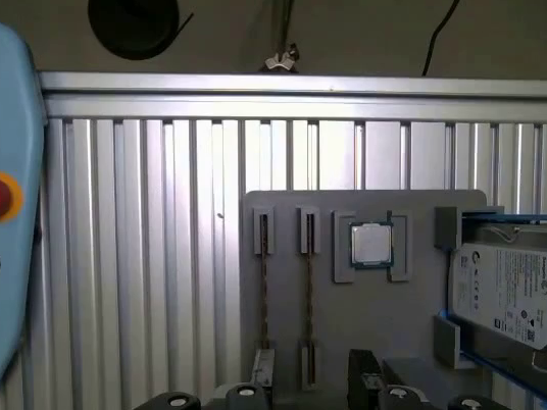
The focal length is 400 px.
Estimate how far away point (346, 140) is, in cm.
33.7
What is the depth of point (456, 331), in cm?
30.7
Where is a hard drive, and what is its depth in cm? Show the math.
Location: (527, 283)
Edges: (527, 224), (527, 388)
Span in the image = 388 − 224 = 164 px
Real span ≈ 10.1 cm
Depth = focal length × real span / span in the image = 400 × 10.1 / 164 = 24.6 cm
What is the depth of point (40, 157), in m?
0.296
